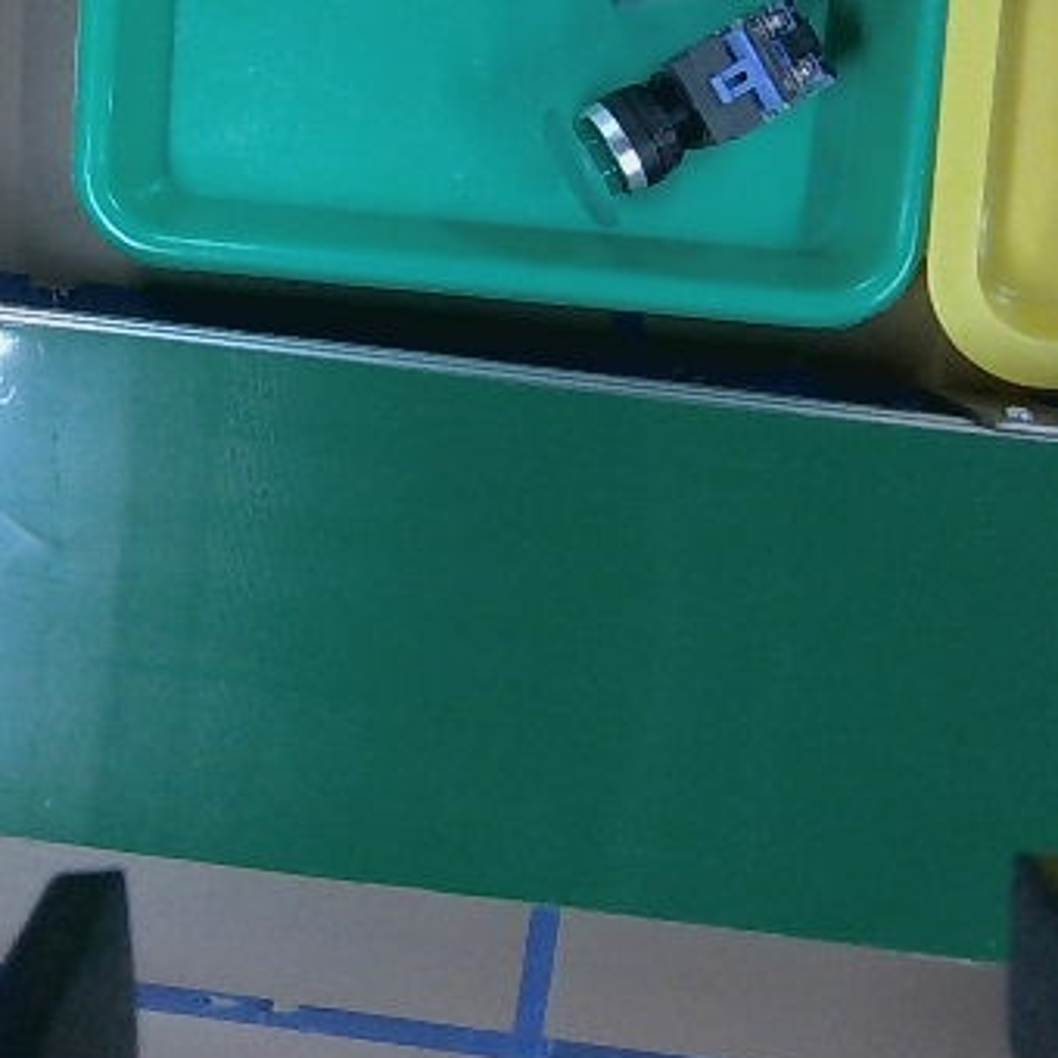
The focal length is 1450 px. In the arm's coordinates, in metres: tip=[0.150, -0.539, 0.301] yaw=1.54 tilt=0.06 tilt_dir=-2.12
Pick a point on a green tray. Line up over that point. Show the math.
Green tray: at (356, 29)
Where the gripper would land: (543, 513)
Error right in the image ≈ -0.054 m
Error up in the image ≈ 0.139 m
Image right, in the arm's axes = (cos(yaw), sin(yaw)) = (cos(1.54), sin(1.54)) = (0.031, 1.000)
Image up, in the arm's axes = (-sin(yaw), cos(yaw)) = (-1.000, 0.031)
Move = error right × image right + error up × image up = -0.054 × (0.031, 1.000) + 0.139 × (-1.000, 0.031) = (-0.141, -0.050) m
Goal = tip + move = (0.150, -0.539) + (-0.141, -0.050) = (0.009, -0.589) m
Distance to move = √((-0.141)² + (-0.050)²) = 0.150 m
Lined up before moving (within 0.02 m)? 0.150 ≥ 0.02, so no
